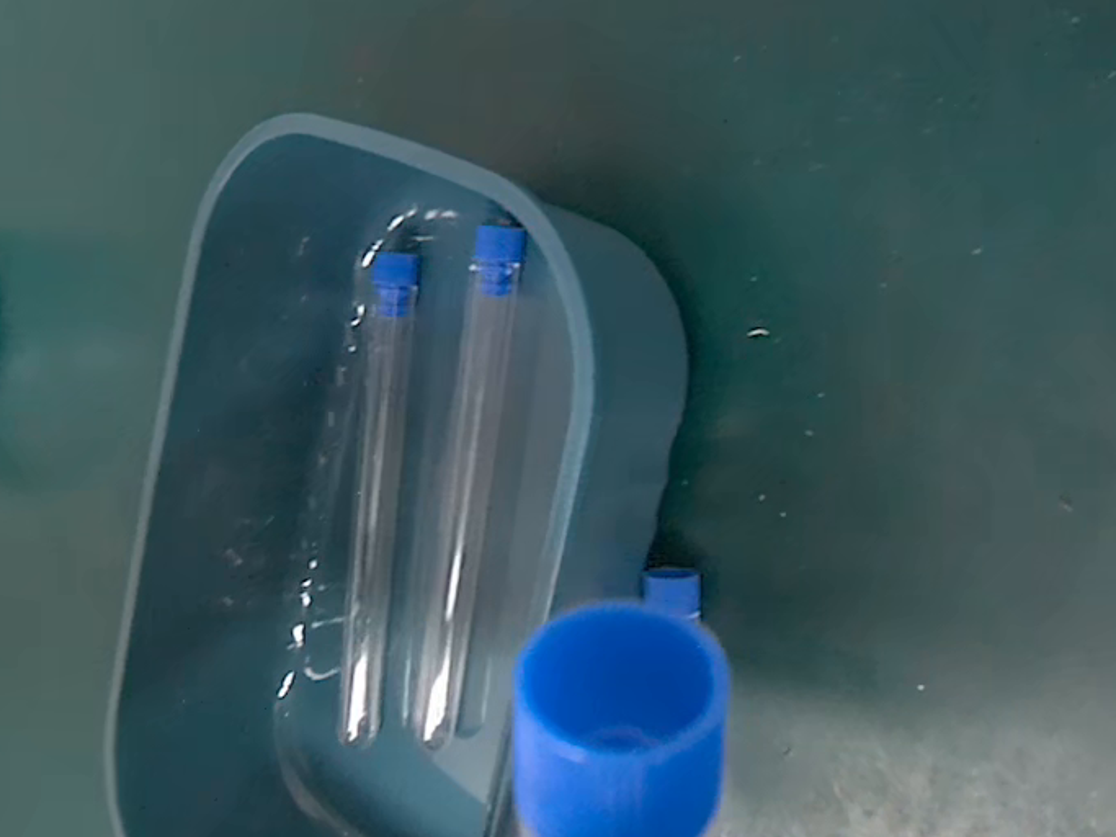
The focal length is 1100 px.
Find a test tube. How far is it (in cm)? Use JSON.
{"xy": [394, 275], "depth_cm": 37.7}
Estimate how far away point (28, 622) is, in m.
0.533
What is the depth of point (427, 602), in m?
0.370
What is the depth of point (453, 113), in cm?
37.4
